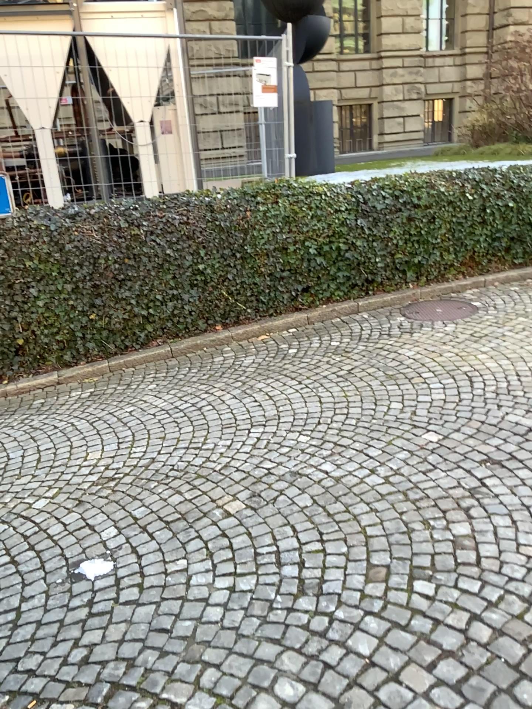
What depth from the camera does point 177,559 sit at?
2756 mm

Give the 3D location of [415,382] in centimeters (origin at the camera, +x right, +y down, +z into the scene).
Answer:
(116, 27, 450)

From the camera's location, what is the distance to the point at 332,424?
13.1 feet

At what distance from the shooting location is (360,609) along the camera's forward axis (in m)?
2.27

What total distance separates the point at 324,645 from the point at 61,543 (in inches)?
61.8

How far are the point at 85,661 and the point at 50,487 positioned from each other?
1616mm

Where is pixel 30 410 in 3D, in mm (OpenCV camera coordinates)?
(-1983, 535, 4953)

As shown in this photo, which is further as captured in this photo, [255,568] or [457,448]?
[457,448]

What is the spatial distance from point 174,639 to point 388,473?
1.52 metres

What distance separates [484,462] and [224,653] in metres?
1.83

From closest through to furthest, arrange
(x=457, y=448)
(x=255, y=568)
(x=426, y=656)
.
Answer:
(x=426, y=656), (x=255, y=568), (x=457, y=448)

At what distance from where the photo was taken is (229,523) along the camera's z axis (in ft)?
9.84

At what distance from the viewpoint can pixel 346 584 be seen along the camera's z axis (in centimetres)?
242

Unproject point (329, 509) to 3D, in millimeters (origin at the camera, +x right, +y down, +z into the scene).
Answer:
(333, 835, 3000)

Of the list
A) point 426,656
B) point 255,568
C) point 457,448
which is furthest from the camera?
point 457,448

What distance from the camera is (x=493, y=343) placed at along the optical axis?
4.98 metres

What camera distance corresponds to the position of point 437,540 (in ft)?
8.68

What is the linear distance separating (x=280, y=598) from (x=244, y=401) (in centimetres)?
223

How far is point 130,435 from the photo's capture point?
4230 mm

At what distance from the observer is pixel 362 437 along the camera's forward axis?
374cm

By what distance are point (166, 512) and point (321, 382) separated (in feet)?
6.25
